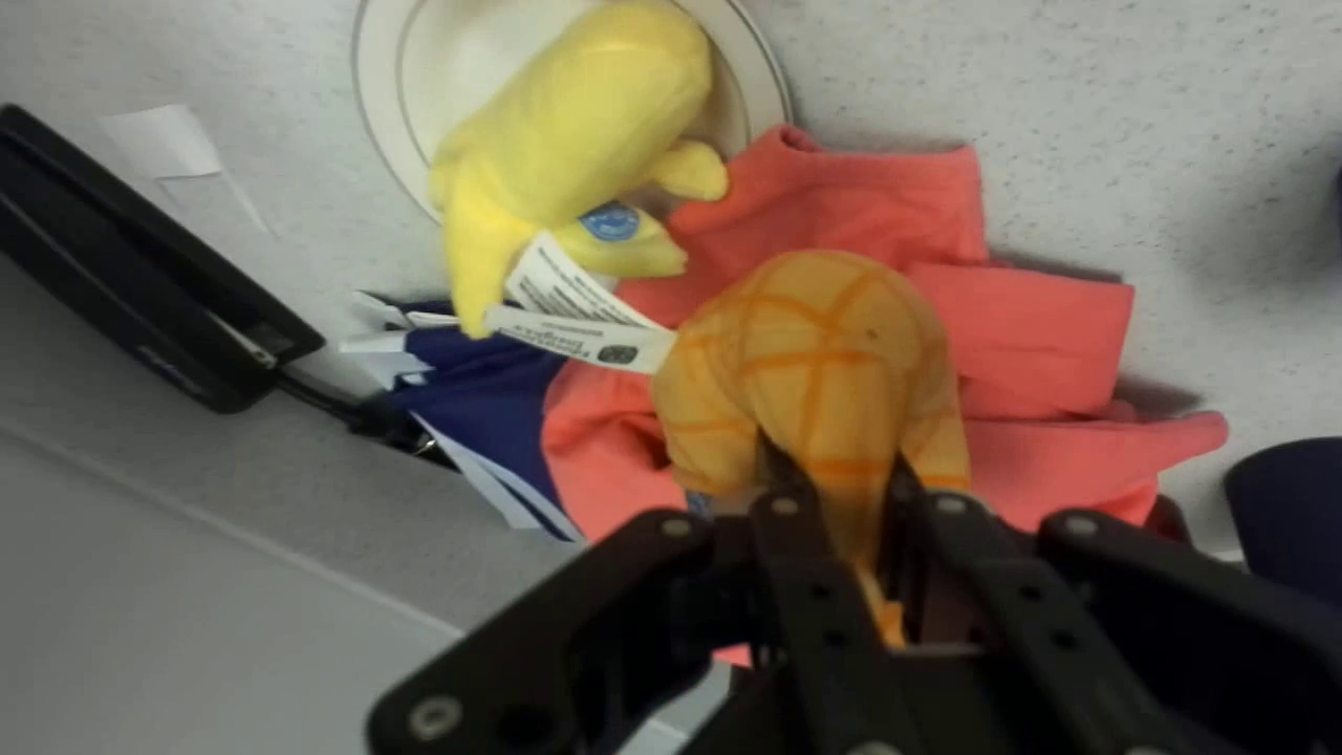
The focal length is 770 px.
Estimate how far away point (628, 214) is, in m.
0.26
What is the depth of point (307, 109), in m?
0.31
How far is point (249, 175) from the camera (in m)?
0.34
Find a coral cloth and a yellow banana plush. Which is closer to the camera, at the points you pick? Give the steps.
Coral cloth: at (1048, 346), depth ≈ 28.7 cm
Yellow banana plush: at (587, 116), depth ≈ 21.9 cm
Depths: 21.9 < 28.7
Closer to the camera: yellow banana plush
